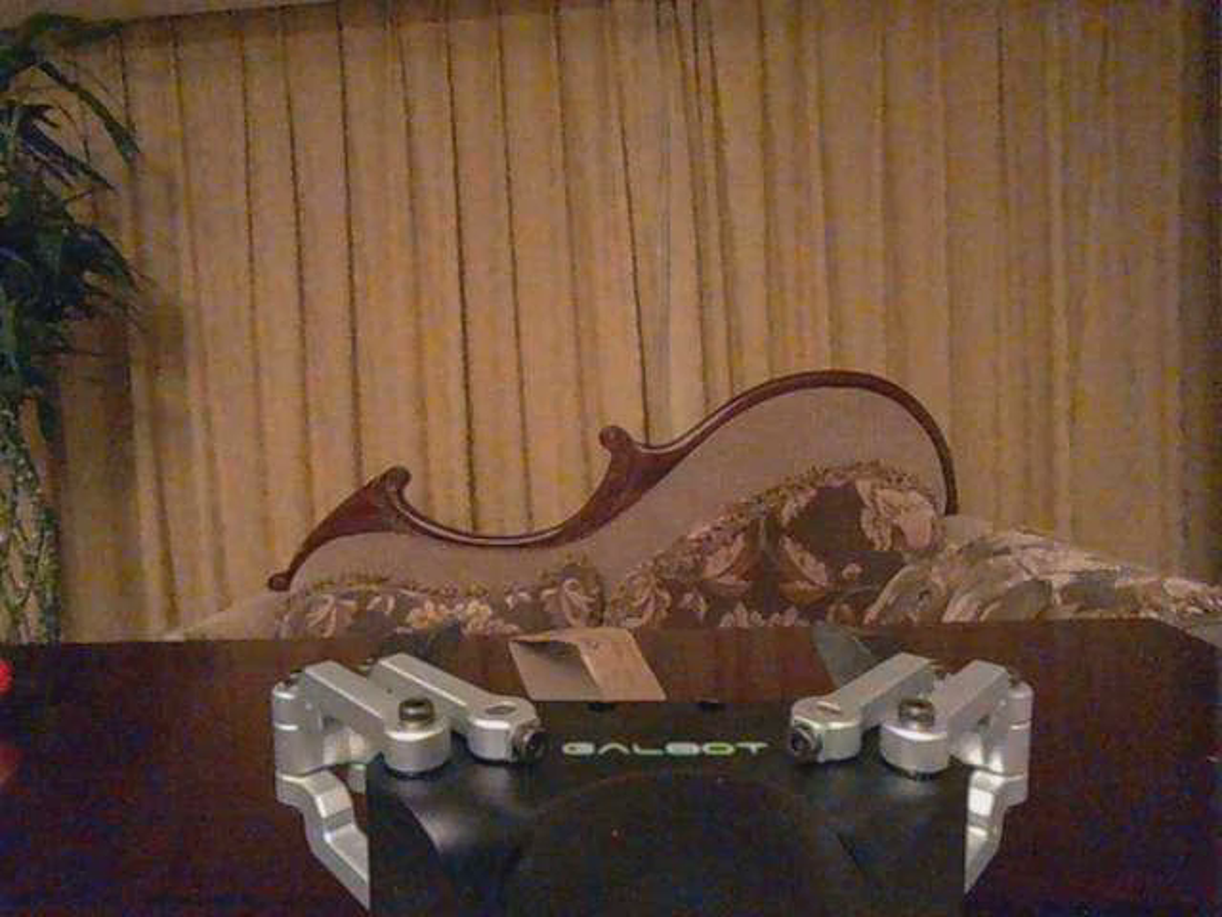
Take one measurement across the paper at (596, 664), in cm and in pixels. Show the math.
Physical span ~ 8.7 cm
Opposite edges: (516, 664), (646, 664)
Span in pixels = 646 - 516 = 130 px
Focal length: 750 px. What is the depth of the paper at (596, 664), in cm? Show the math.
Distance from the camera = focal length * physical span / span in pixels = 750 * 8.7 / 130 = 50.2 cm
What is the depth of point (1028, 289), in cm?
227.5
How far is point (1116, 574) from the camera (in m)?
1.108
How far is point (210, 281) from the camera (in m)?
2.419
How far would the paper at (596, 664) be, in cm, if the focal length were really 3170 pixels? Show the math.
Distance from the camera = focal length * physical span / span in pixels = 3170 * 8.7 / 130 = 212.1 cm
